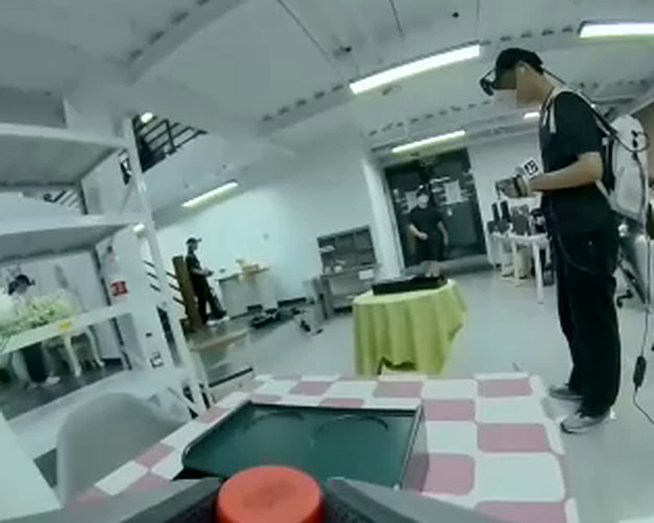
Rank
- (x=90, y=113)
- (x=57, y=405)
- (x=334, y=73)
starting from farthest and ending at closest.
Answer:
(x=334, y=73), (x=90, y=113), (x=57, y=405)

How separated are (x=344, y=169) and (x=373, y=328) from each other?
12.121 ft

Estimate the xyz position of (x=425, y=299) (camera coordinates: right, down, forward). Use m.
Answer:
(0.511, 0.182, 1.611)

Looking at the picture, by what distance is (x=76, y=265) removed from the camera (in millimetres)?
3475

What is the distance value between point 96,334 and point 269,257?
2.94m

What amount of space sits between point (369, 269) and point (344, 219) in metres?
0.86

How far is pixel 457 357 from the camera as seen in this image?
250.2 cm

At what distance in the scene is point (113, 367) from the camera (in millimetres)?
3307

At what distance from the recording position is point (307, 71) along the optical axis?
3228 millimetres

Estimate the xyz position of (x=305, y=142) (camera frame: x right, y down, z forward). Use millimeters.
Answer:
(-316, -1914, 5054)

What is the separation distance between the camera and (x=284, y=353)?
3524mm

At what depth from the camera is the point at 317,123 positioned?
4.64m

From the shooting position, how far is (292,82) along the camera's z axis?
3.36m

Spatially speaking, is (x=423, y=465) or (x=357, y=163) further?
(x=357, y=163)

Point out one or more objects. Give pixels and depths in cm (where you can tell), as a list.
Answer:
- box (300, 436): 31.4 cm
- person (580, 236)

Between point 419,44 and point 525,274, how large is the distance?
11.718 feet

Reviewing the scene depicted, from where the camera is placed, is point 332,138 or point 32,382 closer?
point 32,382

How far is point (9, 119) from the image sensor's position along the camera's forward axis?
6.029 feet
